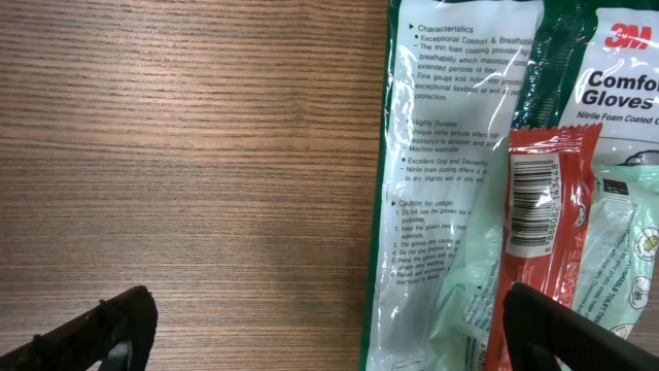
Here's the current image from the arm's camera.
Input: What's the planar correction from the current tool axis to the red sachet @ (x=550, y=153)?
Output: 6.5 cm to the right; 3.8 cm up
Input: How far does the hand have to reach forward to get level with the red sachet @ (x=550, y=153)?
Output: around 2.1 cm
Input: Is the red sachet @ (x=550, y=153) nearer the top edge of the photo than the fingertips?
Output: yes
